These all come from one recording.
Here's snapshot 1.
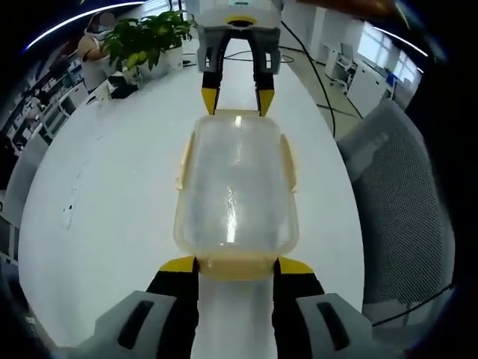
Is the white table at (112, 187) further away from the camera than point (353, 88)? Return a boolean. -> false
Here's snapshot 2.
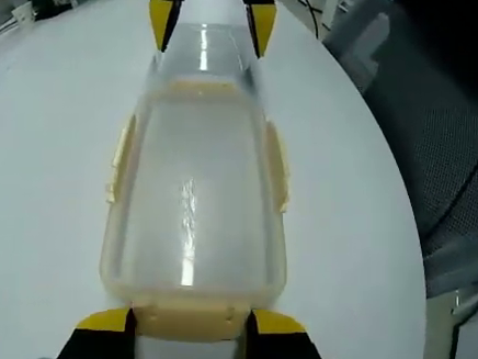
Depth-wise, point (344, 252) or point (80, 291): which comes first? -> point (80, 291)
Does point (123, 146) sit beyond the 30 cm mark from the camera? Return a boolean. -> false
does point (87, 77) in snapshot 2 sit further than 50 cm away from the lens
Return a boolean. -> false
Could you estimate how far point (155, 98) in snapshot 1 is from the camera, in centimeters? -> ~37.6 cm
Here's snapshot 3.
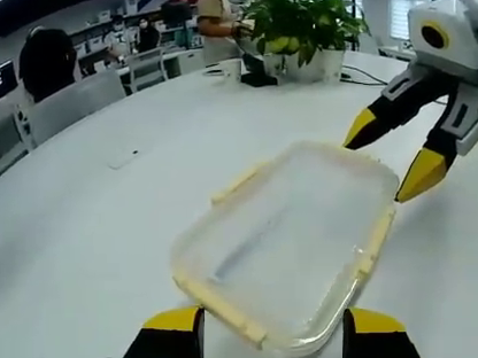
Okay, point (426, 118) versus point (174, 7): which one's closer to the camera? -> point (426, 118)
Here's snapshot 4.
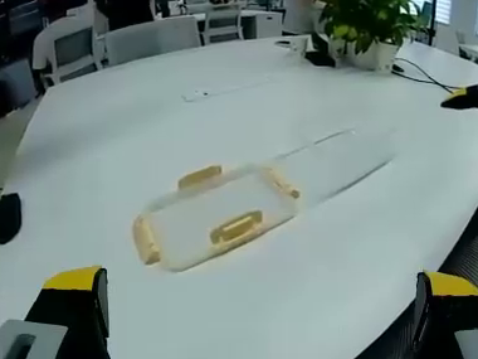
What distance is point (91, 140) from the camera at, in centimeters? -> ~48.0 cm
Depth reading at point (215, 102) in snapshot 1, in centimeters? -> ~18.2 cm
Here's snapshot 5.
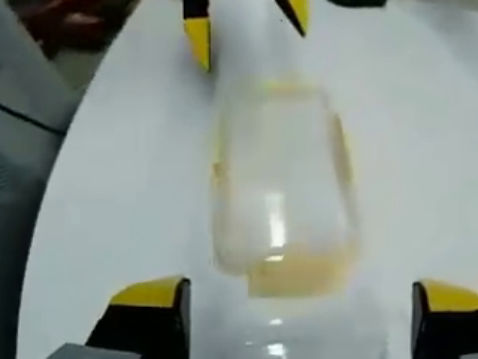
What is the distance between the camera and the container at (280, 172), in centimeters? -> ~25.3 cm
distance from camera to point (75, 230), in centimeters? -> ~23.6 cm
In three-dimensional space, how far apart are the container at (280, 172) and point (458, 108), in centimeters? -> ~21.8 cm
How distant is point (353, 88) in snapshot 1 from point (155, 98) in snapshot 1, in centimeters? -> ~319.1 cm
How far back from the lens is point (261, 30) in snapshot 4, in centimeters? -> ~294.5 cm
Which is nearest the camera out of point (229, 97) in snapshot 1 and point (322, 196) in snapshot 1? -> point (322, 196) in snapshot 1
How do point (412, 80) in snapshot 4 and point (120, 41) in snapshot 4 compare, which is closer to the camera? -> point (412, 80) in snapshot 4
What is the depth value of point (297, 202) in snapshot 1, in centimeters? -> ~22.4 cm
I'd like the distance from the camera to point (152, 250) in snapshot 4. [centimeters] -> ~26.9 cm
